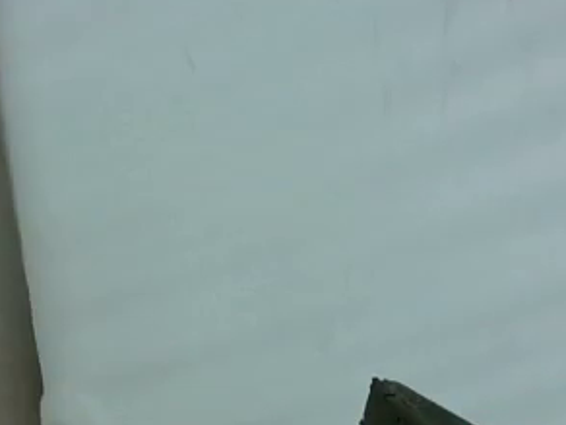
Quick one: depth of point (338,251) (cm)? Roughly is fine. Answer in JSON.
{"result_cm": 29}

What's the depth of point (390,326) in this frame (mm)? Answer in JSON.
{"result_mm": 278}

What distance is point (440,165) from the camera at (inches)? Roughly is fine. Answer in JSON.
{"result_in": 12}

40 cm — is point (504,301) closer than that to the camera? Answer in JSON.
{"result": true}

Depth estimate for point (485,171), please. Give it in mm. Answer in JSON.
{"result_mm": 294}

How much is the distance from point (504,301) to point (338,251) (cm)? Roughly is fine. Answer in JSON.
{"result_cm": 6}

